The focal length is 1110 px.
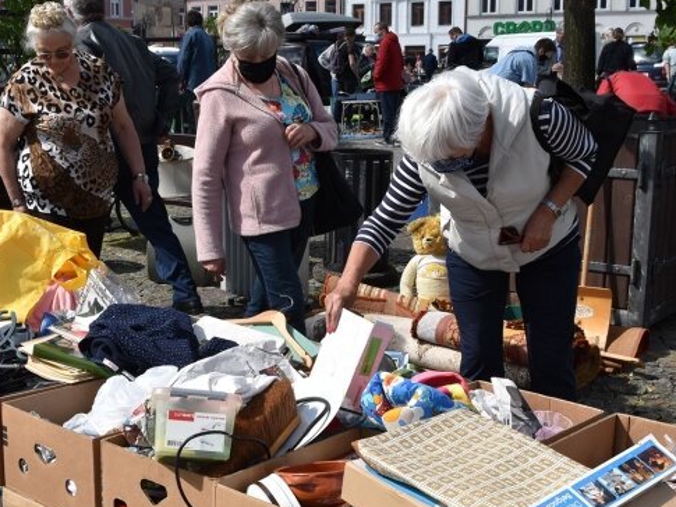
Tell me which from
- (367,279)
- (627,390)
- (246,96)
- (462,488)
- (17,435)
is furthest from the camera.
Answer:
(367,279)

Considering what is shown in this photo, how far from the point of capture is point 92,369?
3.61m

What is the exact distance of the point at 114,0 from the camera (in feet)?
245

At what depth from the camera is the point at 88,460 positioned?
9.90ft

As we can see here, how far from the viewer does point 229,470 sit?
2.85 m

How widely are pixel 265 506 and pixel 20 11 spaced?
6.42 m

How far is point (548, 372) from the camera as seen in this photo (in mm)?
3757

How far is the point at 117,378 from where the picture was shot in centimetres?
342

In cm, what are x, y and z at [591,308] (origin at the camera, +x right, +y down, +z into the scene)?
(133, 29, 595)

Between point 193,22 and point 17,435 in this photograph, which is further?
point 193,22

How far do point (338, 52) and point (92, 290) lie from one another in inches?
681

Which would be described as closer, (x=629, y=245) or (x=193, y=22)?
(x=629, y=245)

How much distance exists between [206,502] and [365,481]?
1.54 ft

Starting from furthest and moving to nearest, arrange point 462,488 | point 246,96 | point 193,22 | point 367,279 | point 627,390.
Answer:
point 193,22 > point 367,279 > point 627,390 > point 246,96 > point 462,488

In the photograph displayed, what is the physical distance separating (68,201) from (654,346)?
127 inches

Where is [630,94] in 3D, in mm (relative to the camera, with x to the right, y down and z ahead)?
(2002, -1093, 7805)

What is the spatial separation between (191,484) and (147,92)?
170 inches

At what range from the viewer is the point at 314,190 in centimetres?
472

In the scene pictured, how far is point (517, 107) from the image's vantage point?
3.26 meters

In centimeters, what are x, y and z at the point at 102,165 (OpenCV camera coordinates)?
(-110, -41, 512)

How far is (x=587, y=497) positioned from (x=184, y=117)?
11.6 metres

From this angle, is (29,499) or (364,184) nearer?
(29,499)

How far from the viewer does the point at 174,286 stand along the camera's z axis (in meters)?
6.27
